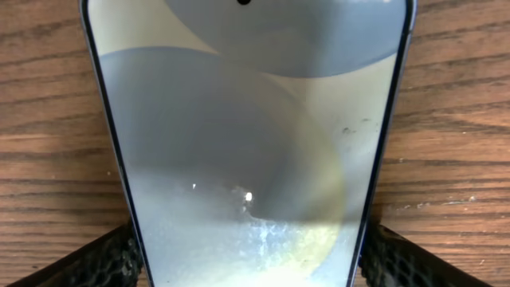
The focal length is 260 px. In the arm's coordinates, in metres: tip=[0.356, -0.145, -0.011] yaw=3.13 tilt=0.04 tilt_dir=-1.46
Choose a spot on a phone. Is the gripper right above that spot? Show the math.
Phone: at (249, 84)
Going straight down, the gripper lands at: (253, 235)
Error right in the picture ≈ -0.001 m
Error up in the picture ≈ 0.056 m
Picture right, in the arm's axes = (cos(yaw), sin(yaw)) = (cos(3.13), sin(3.13)) = (-1.000, 0.012)
Picture up, in the arm's axes = (-sin(yaw), cos(yaw)) = (-0.012, -1.000)
Move = error right × picture right + error up × picture up = -0.001 × (-1.000, 0.012) + 0.056 × (-0.012, -1.000) = (0.000, -0.056) m
Goal = tip + move = (0.356, -0.145) + (0.000, -0.056) = (0.356, -0.201) m
Length of the move = √(0.000² + (-0.056)²) = 0.056 m
Lined up (within 0.02 m)? 0.056 ≥ 0.02, so no
